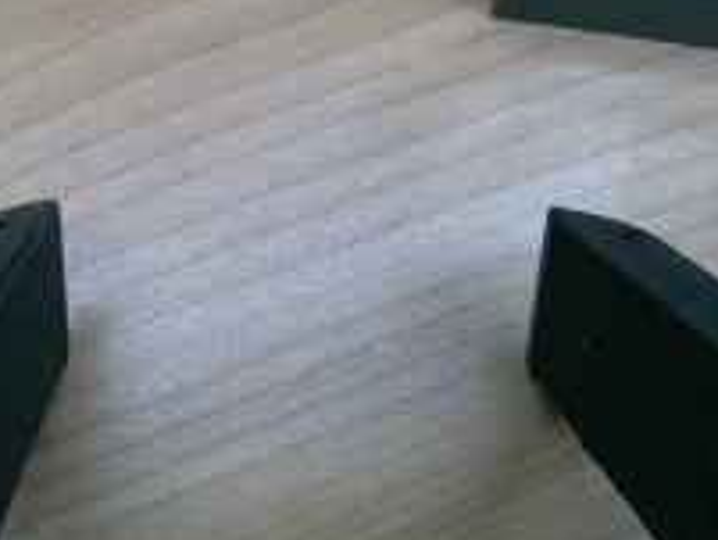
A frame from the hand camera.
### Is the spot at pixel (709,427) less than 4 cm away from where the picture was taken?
Nope.

